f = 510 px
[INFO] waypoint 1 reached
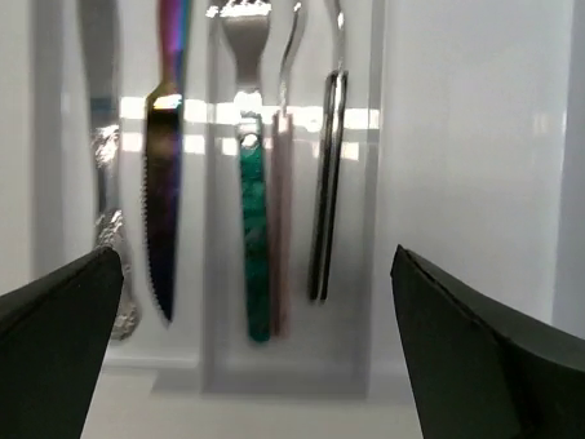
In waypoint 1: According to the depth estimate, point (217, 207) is 26.6 centimeters from the camera.
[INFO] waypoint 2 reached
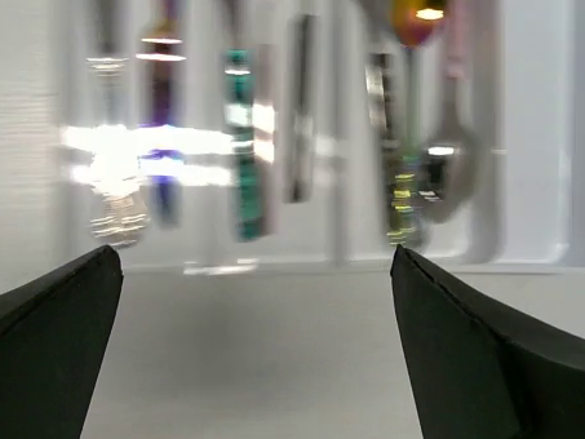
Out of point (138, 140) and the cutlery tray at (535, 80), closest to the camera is point (138, 140).
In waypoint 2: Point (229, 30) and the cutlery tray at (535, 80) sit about 22.5 centimeters from each other.
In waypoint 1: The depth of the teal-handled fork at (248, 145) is 26.2 centimeters.
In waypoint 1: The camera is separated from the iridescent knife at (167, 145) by 26.2 centimeters.
